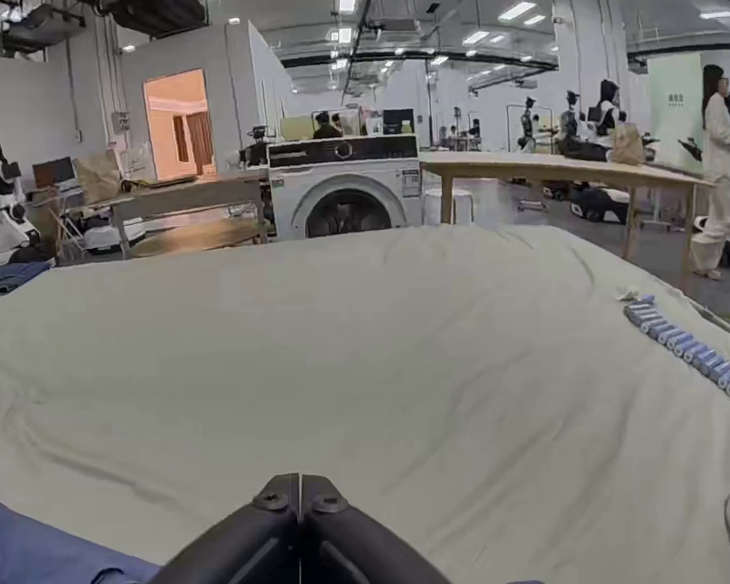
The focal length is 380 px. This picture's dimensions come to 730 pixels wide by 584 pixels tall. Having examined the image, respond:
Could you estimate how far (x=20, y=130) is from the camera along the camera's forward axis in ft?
11.300

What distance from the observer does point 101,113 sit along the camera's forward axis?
452.9 cm

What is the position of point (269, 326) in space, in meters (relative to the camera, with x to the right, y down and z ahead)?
(-0.143, 0.053, 0.557)

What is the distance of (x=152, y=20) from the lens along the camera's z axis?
158.08 inches

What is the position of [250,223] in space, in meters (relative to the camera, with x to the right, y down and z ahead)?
(-0.618, -0.384, 1.985)

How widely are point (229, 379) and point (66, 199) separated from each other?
4705 millimetres

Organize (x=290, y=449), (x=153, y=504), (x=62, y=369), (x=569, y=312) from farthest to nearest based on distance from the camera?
(x=569, y=312), (x=62, y=369), (x=290, y=449), (x=153, y=504)

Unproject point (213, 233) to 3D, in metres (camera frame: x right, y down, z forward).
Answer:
(-0.779, -0.317, 1.850)

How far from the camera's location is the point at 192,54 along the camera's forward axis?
4992mm

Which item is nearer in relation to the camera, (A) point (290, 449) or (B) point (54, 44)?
(A) point (290, 449)

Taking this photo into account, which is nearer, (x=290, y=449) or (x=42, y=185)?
(x=290, y=449)

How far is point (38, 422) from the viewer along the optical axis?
1.059 feet

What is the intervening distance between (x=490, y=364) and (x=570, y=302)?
25.9 centimetres

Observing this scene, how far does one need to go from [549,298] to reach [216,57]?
21.230 ft

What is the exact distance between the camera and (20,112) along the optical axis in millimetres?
3400

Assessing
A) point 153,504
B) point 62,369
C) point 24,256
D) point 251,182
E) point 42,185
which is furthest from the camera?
point 42,185

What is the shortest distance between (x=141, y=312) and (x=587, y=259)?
97.3 centimetres

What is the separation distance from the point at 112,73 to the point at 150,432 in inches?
271.41

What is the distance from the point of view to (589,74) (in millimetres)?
4825

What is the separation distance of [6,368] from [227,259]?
1.966 ft

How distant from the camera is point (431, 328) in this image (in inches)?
21.23

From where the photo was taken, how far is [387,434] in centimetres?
34.7

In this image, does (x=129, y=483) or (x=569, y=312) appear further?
(x=569, y=312)
